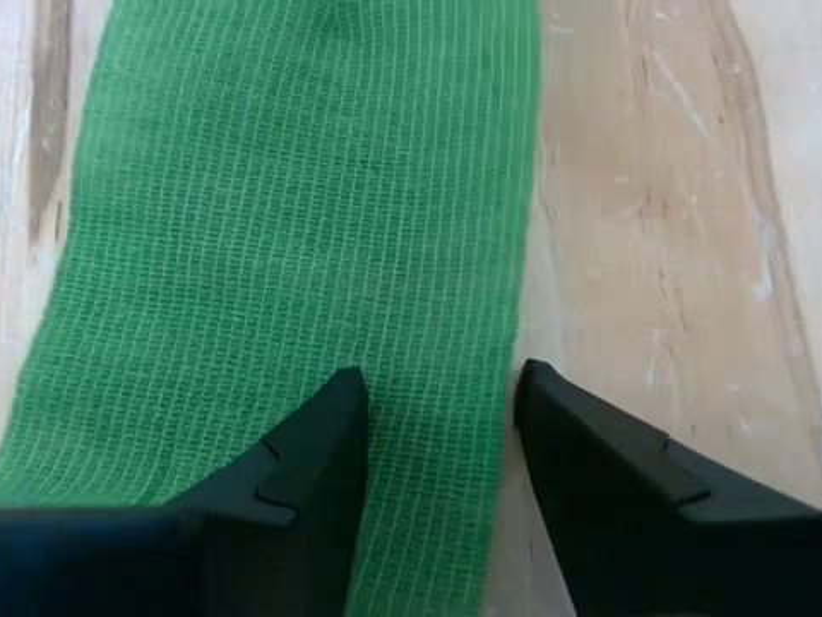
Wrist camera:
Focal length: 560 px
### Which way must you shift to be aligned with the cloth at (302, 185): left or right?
left

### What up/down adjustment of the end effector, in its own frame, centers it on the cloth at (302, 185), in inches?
up 1.5

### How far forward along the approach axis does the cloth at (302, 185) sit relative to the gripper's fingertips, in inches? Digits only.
1.1

